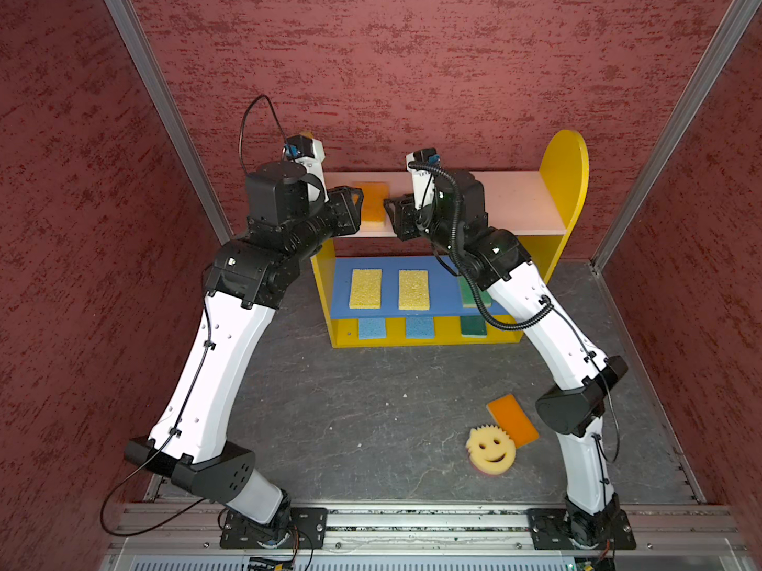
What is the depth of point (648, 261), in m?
1.041
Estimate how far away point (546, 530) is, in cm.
74.6
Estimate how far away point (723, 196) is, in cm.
79.9
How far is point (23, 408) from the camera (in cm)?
56.3
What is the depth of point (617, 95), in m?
0.873
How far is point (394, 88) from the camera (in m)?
0.851
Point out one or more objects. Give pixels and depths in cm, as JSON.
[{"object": "aluminium rail frame", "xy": [686, 558], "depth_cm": 76.7}, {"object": "yellow smiley face sponge", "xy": [489, 449], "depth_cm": 82.5}]
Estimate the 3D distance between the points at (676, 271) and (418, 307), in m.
0.643
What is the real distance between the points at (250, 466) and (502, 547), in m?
0.542
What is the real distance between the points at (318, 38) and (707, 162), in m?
0.886
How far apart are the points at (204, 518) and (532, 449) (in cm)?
71.5
